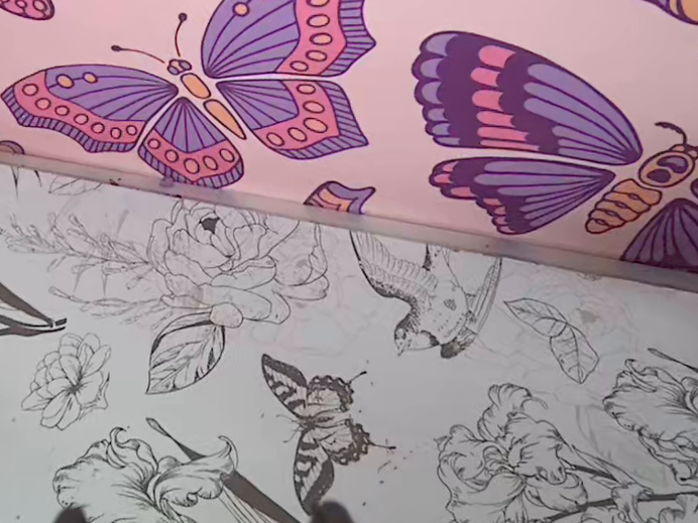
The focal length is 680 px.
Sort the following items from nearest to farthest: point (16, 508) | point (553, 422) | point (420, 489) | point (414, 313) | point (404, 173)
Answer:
1. point (16, 508)
2. point (420, 489)
3. point (553, 422)
4. point (414, 313)
5. point (404, 173)

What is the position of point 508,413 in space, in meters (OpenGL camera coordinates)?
(0.094, -0.086, -0.481)

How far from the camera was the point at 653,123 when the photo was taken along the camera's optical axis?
0.51 m

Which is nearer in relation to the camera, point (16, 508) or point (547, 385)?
point (16, 508)

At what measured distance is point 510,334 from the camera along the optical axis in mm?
519

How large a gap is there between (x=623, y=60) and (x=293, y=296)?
0.857 feet

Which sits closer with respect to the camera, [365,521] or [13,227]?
[365,521]

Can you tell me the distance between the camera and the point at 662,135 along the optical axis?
20.14 inches

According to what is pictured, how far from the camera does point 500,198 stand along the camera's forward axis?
1.859 ft

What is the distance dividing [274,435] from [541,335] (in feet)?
0.66

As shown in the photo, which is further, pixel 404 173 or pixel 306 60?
pixel 404 173

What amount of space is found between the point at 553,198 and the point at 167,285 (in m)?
0.30

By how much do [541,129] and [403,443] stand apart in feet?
0.74

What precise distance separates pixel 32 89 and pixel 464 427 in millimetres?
408

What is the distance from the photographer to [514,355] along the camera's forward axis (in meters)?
0.51

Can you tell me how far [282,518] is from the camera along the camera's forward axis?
0.41 m

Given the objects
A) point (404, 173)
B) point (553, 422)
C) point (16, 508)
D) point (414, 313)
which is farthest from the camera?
point (404, 173)

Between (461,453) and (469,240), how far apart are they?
6.90 inches

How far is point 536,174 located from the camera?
0.55m

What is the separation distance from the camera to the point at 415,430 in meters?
0.46

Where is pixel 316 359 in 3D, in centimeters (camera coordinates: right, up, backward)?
(-2.7, -6.0, -48.1)

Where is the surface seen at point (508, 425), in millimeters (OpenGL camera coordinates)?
(93, -92, -476)

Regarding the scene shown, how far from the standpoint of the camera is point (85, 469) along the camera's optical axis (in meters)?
0.41
